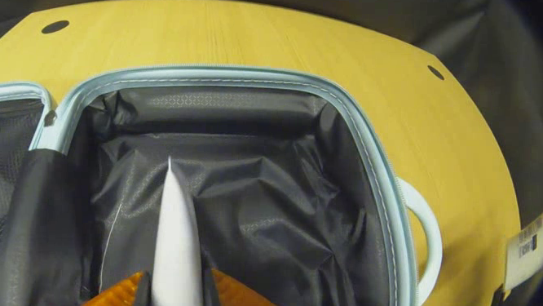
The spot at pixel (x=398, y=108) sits 38.1 centimeters from the camera.
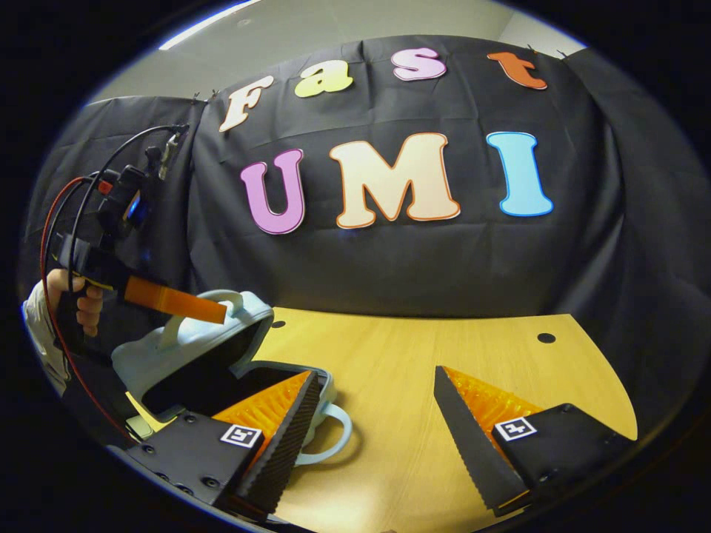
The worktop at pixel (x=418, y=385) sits 44.6 centimeters from the camera.
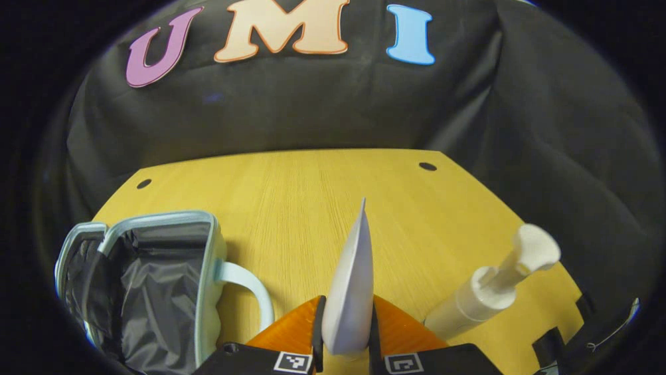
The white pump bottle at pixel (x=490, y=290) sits 9.8 centimeters from the camera.
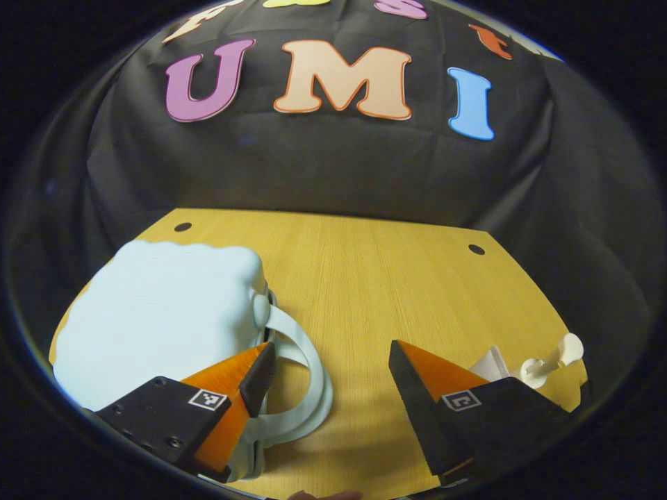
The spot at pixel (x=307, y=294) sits 36.3 centimeters from the camera.
